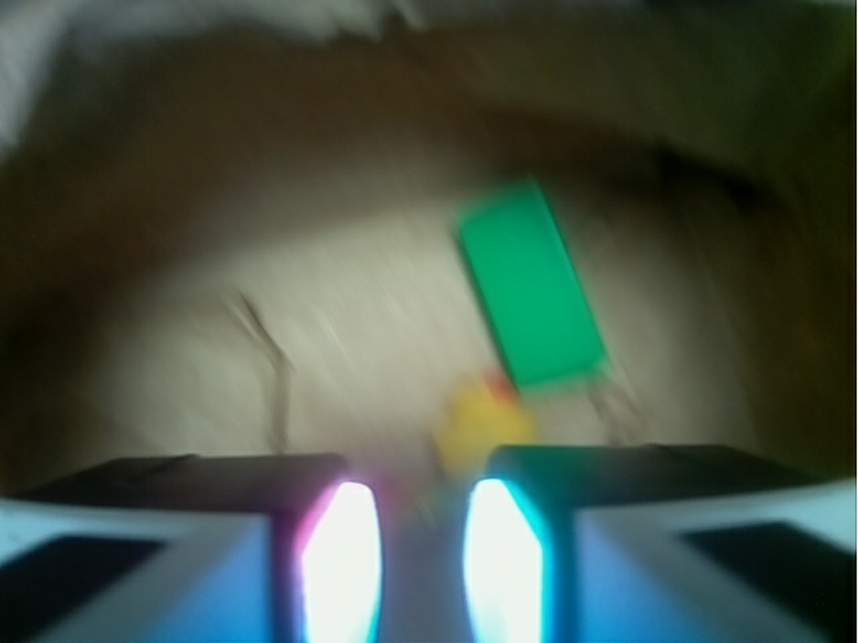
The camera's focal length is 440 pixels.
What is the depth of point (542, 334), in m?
0.134
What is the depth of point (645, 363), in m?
0.147
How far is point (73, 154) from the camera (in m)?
0.088
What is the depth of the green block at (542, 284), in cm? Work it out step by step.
Actual span ~ 2.9 cm
Edges: (484, 307), (574, 272)
Span in the image = sqrt((574 - 484)**2 + (307 - 272)**2) = 97 px
Depth = focal length * actual span / span in the image = 440 * 2.9 / 97 = 13.2 cm
